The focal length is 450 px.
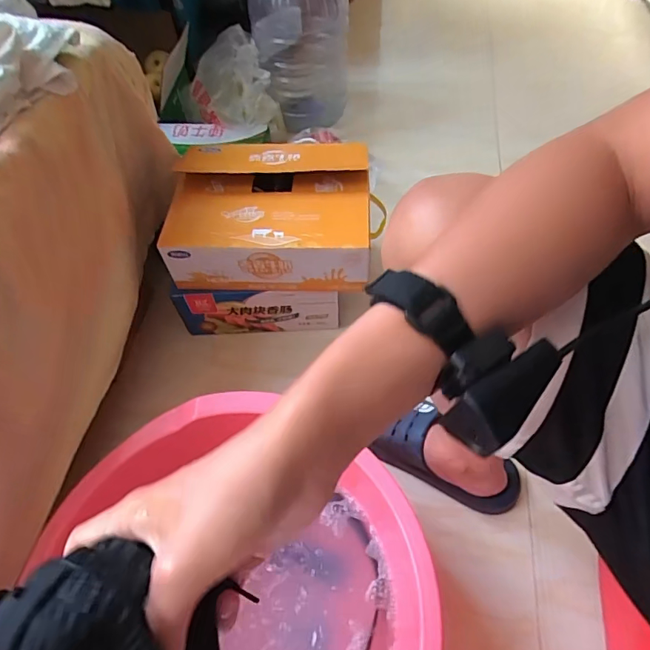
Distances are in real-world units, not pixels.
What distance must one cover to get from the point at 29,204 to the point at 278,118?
0.791 meters

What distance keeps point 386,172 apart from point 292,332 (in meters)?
0.562

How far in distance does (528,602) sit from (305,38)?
129.8cm

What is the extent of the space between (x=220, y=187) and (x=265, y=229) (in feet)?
0.439

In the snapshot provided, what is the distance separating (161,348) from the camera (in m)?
0.916

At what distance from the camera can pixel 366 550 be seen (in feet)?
2.054

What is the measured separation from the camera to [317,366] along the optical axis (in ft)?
0.747

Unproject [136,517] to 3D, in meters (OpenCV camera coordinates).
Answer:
(-0.094, 0.095, 0.226)

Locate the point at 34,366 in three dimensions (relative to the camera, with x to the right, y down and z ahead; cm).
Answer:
(-39.9, 5.7, 62.4)

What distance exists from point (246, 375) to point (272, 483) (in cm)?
68.2

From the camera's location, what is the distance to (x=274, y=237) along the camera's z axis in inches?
29.17

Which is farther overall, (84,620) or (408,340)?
(408,340)

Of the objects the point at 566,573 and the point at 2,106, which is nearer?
the point at 2,106

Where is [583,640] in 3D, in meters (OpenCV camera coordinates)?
(0.351, 0.429, 0.618)

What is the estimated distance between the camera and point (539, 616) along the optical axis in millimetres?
641

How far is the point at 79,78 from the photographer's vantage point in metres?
0.621

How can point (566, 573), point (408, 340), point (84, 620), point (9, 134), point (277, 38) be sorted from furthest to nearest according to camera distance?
point (277, 38) → point (566, 573) → point (9, 134) → point (408, 340) → point (84, 620)

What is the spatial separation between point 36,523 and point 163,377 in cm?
33.5

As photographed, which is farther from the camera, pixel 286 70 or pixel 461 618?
pixel 286 70

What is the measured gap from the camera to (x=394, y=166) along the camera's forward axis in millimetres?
1213

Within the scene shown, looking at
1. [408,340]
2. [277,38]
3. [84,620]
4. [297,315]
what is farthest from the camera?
[277,38]

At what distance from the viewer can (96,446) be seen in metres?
0.778

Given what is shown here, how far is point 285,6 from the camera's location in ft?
3.752
